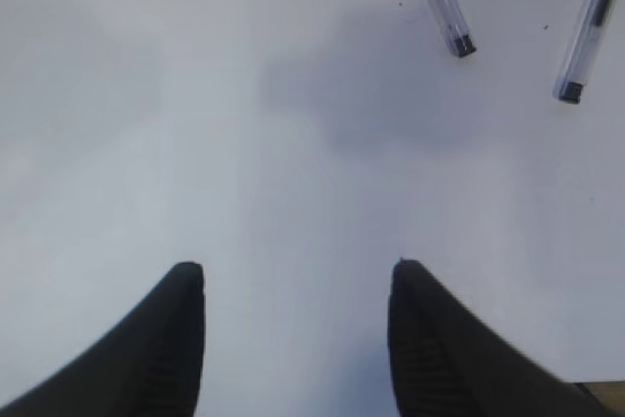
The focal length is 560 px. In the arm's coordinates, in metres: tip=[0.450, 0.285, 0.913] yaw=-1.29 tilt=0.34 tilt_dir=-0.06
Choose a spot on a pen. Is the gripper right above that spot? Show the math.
Pen: pixel (593, 15)
Going straight down, the gripper lands at: (259, 207)
Error right in the image ~ 0.156 m
Error up in the image ~ 0.089 m
Image right, in the arm's axes = (cos(yaw), sin(yaw)) = (cos(-1.29), sin(-1.29)) = (0.277, -0.961)
Image up, in the arm's axes = (-sin(yaw), cos(yaw)) = (0.961, 0.277)
Move = error right * image right + error up * image up = 0.156 * (0.277, -0.961) + 0.089 * (0.961, 0.277) = (0.129, -0.125) m
Target = tip + move = (0.450, 0.285) + (0.129, -0.125) = (0.579, 0.160) m
Distance to move = sqrt(0.129**2 + (-0.125)**2) = 0.180 m
Lined up (within 0.02 m)? 0.180 >= 0.02, so no
